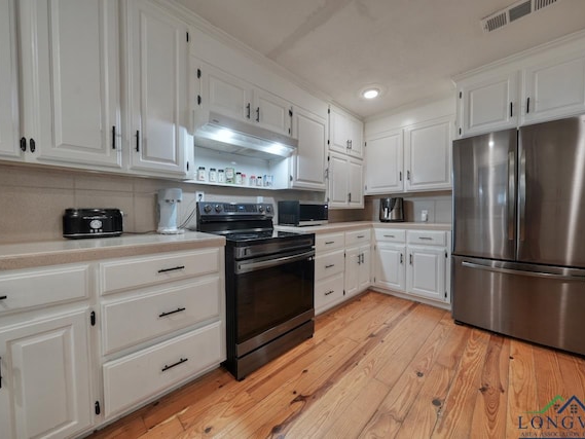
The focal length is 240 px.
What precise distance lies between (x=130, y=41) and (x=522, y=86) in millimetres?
2960

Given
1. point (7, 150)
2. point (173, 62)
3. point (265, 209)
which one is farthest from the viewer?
point (265, 209)

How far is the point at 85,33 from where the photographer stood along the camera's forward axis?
4.40 feet

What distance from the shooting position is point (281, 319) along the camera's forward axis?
1833 mm

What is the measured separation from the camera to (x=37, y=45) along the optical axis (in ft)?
4.01

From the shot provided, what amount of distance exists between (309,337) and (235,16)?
2487 millimetres

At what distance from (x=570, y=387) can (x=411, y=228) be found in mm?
1604

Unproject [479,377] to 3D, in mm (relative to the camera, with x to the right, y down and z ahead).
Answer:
(1205, 1017, 1517)

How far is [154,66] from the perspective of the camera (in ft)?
5.18

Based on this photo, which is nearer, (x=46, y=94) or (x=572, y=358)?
(x=46, y=94)

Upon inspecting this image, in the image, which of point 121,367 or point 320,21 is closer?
point 121,367

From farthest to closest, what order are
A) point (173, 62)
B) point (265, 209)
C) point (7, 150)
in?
1. point (265, 209)
2. point (173, 62)
3. point (7, 150)

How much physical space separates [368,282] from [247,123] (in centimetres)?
230

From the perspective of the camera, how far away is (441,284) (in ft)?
8.24

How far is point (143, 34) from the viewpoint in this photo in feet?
5.01

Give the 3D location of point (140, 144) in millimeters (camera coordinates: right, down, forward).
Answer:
(-939, -465, 1550)

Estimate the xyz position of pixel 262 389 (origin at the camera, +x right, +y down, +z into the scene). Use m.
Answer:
(-0.18, 1.03, 1.49)

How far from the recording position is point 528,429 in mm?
1150

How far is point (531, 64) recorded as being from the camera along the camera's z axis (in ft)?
6.40

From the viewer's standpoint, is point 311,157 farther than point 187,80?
Yes

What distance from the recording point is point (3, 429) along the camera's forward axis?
97 centimetres

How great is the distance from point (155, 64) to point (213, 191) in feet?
3.18

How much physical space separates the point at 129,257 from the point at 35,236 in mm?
701
